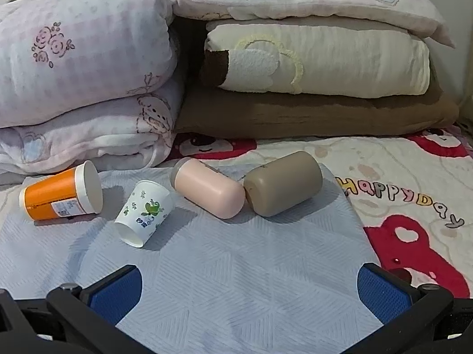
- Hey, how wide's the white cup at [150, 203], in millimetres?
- 57 millimetres.
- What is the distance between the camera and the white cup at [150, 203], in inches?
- 17.7 inches.
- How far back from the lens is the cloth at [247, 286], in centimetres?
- 41.0 centimetres.
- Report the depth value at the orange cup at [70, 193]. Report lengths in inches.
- 18.0 inches.
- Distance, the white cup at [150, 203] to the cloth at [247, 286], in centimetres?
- 17.5 centimetres.
